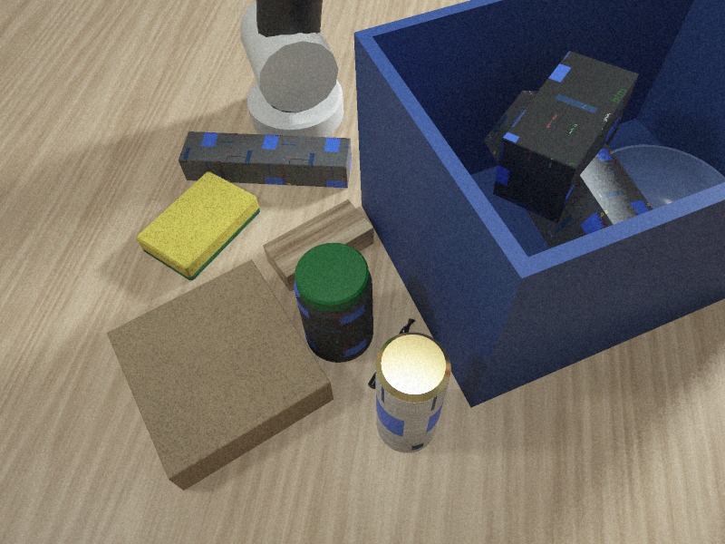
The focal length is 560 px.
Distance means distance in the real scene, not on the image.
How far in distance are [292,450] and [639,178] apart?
1.548 feet

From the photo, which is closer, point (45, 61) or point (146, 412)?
point (146, 412)

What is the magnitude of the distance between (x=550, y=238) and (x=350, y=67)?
40.6 centimetres

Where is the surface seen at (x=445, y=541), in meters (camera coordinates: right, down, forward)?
(0.067, 0.217, 0.450)

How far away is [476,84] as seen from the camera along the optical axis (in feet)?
1.79

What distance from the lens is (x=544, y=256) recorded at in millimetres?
333

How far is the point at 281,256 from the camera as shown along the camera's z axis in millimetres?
572

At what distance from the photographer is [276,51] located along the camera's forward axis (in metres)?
0.59

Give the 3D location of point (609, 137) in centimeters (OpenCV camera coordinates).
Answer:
(23.5, -12.8, 53.3)

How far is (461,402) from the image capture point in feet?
1.68

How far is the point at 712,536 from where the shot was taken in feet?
1.47

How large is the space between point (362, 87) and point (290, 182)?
19.7cm

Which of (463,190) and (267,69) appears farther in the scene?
(267,69)

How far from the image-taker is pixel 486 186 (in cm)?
64.9

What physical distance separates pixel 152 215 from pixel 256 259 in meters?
0.14

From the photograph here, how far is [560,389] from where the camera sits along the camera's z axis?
1.696ft

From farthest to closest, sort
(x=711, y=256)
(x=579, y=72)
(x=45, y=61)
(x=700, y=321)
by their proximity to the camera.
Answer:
(x=45, y=61)
(x=700, y=321)
(x=579, y=72)
(x=711, y=256)
